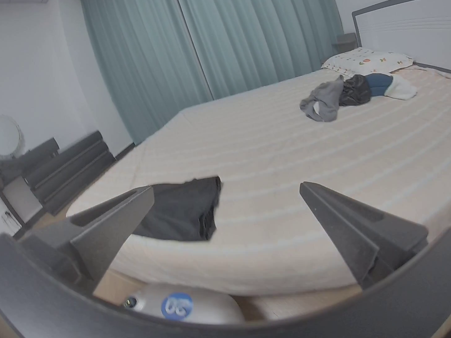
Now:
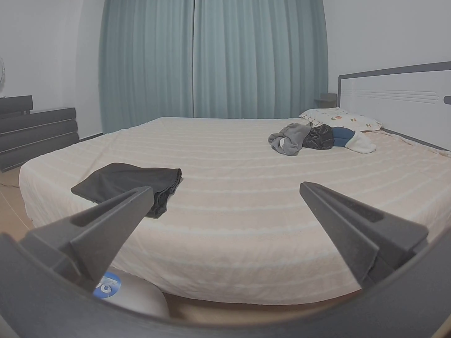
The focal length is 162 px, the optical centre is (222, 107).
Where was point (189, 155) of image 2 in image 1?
[222, 151]
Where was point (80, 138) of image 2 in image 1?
[114, 155]
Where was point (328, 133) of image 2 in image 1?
[364, 84]
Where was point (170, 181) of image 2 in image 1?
[211, 192]
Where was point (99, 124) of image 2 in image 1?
[126, 135]
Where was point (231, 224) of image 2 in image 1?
[288, 230]
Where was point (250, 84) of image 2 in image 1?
[260, 47]
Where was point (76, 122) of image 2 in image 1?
[104, 142]
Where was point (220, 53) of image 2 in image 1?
[218, 25]
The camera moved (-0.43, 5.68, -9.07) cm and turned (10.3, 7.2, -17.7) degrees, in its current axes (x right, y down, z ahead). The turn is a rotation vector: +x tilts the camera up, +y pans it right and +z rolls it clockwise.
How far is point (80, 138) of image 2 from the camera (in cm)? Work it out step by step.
Match in image 1: (114, 155)
Lens distortion: too large to triangulate
Depth: about 184.7 cm
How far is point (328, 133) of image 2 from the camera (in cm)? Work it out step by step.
Match in image 1: (364, 84)
Lens distortion: too large to triangulate
Depth: about 73.7 cm
